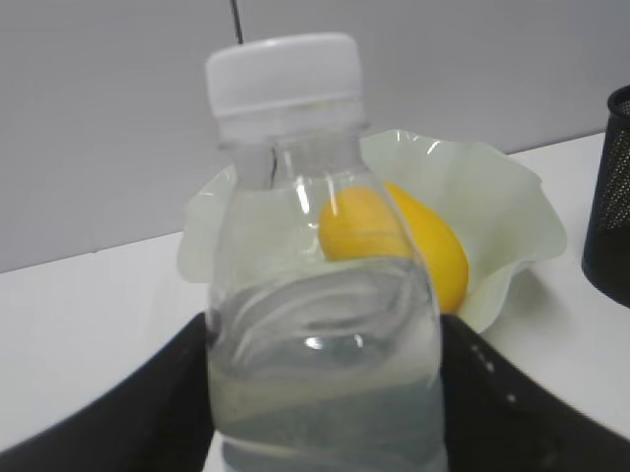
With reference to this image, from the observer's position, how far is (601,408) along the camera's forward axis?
0.211m

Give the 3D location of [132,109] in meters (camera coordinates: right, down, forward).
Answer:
(-0.122, -0.072, 0.324)

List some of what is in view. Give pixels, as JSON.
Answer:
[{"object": "bottle", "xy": [325, 296]}]

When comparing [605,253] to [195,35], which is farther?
[195,35]

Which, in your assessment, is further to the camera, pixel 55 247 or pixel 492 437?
pixel 55 247

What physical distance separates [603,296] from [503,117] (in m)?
0.206

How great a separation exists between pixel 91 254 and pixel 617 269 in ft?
1.114

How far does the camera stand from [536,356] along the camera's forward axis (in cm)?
23.9

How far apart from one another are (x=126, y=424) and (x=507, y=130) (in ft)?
1.403

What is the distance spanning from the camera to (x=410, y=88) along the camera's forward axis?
39.0 centimetres

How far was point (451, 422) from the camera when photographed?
0.102 meters

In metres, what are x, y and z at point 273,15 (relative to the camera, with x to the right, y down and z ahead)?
(-0.028, -0.135, 0.325)

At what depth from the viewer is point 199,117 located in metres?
0.341

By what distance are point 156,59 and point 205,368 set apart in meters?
0.264

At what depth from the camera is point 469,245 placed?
304mm

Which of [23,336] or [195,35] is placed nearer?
[23,336]

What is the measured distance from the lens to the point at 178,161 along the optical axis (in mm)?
350

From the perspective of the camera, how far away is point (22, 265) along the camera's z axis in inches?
13.72
